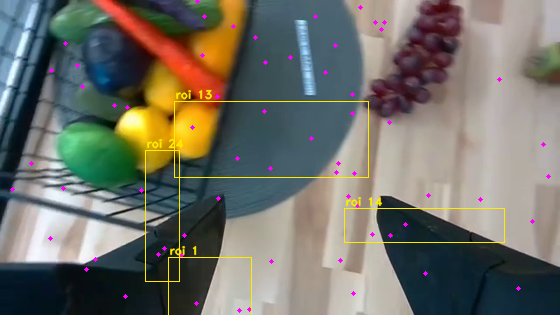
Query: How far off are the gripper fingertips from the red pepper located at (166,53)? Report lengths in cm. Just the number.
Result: 22.9
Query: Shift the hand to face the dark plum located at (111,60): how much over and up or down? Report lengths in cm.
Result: left: 15.9, up: 5.3
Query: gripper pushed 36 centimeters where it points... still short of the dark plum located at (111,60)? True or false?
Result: false
